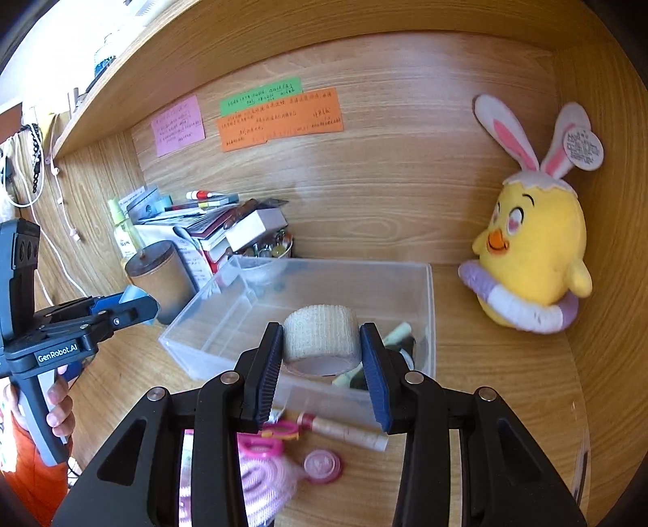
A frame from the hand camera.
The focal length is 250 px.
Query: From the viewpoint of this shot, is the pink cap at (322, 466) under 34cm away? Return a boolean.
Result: True
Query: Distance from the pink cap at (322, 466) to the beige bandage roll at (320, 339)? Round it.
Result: Just about 14cm.
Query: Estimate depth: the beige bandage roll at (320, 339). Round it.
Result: I'd say 10cm.
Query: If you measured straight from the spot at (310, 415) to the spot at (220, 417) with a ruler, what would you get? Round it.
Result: 17cm
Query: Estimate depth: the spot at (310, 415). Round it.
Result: I'd estimate 20cm.
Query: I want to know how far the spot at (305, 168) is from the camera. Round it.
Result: It's 35cm away.
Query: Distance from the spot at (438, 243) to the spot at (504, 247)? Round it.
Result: Just about 14cm.
